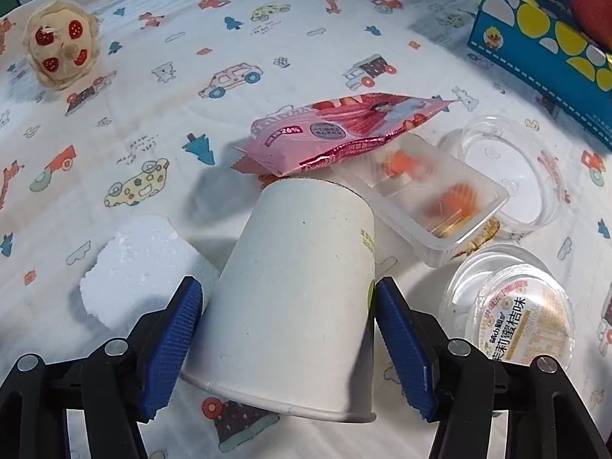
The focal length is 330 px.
Prompt: Cutting the photo along a vertical line between the white paper cup at 297,307 and the plush toy, which half, left or right, would the plush toy end up in?
Response: Left

Prompt: If someone said the labelled jelly cup at 514,312 is to the right of the plush toy in this photo, would they be right?
Response: Yes

Prompt: Would turning the camera to the right make the labelled jelly cup at 514,312 drift toward the edge of the frame?
Response: No

Prompt: To make 'the labelled jelly cup at 514,312 is ___ the camera than the plush toy' false, which would you put in the blank, closer to or farther from?
Response: Farther from

